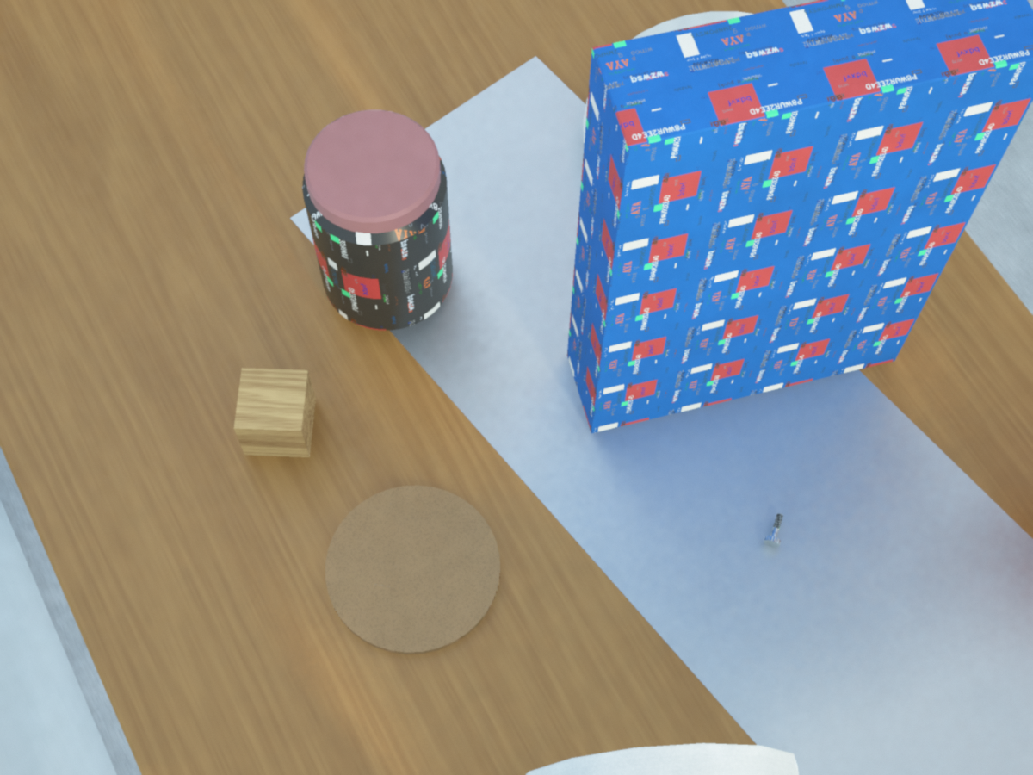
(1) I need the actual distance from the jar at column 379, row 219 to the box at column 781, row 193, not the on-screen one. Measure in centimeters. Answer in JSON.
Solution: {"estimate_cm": 22.9}
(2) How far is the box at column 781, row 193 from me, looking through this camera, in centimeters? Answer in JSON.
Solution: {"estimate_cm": 67.7}
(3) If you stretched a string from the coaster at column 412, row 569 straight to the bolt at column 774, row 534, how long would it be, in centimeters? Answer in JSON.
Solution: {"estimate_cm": 20.9}
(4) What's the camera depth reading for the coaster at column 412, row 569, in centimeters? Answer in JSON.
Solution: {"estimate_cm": 83.4}
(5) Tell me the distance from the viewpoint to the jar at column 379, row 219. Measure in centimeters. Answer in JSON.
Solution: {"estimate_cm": 79.3}
